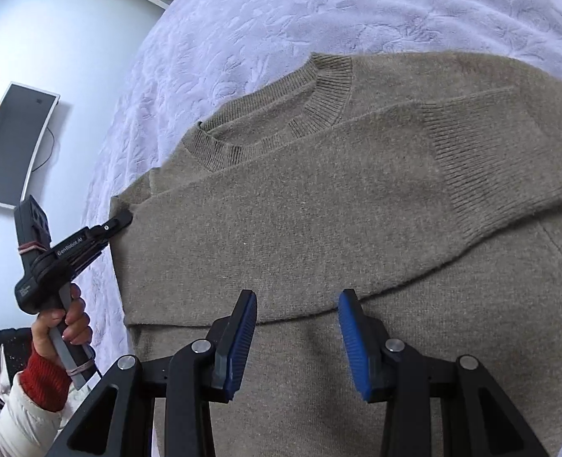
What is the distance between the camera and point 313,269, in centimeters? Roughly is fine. I'd estimate 13 centimeters.
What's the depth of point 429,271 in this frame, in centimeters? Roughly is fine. It's 10 centimeters away.
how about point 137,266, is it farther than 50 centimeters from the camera No.
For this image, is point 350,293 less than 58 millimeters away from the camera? No.
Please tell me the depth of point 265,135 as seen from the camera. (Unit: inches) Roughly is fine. 7 inches from the camera.
